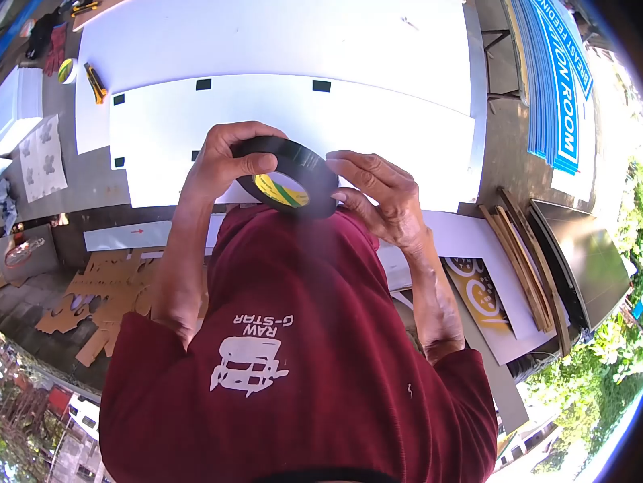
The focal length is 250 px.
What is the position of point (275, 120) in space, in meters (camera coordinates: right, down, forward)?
(-0.084, -0.234, 0.433)

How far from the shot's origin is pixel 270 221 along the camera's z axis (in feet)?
1.177

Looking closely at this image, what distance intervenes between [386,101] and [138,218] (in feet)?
4.912

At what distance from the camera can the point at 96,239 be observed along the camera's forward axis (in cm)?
125.5

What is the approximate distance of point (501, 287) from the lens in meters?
1.100

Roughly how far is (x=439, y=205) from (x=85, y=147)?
3.092 feet

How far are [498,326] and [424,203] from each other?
0.900m

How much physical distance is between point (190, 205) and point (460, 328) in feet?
1.465

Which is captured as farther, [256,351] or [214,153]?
[214,153]

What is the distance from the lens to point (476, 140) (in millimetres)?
501

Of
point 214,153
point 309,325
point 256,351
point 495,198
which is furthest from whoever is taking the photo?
point 495,198

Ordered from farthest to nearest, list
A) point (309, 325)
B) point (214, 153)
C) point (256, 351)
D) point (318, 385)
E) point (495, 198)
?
point (495, 198) > point (214, 153) > point (309, 325) > point (256, 351) > point (318, 385)

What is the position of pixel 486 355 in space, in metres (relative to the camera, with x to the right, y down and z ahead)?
(0.716, 0.461, 0.790)

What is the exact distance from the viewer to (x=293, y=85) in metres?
0.421

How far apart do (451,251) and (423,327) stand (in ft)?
3.820

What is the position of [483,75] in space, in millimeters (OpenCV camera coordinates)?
(433, -421, 422)

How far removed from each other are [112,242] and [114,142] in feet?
4.423

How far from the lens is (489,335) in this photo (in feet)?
2.965

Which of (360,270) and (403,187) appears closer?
(403,187)

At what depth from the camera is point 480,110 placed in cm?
46.8

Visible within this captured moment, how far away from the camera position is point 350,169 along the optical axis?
24.9cm

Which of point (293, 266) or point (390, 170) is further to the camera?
point (293, 266)

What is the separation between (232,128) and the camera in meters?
0.241
